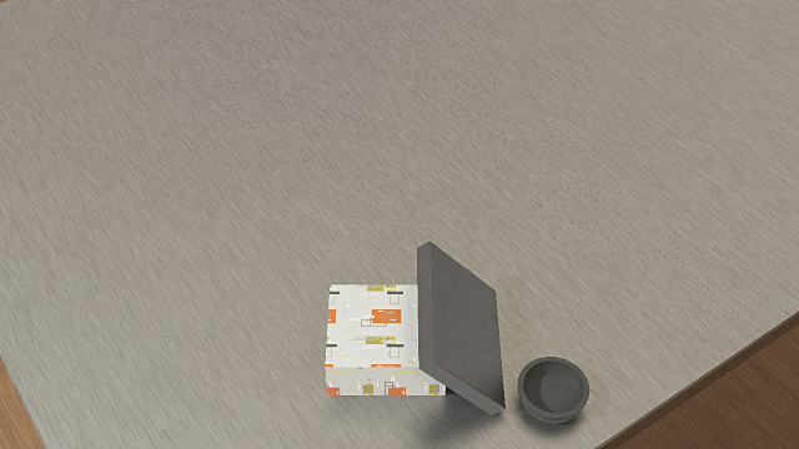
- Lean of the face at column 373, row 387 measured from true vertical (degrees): 0
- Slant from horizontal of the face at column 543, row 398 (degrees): 0
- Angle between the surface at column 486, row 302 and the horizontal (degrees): 48
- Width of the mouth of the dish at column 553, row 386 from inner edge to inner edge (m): 0.054
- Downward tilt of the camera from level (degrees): 48
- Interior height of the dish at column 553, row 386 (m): 0.015
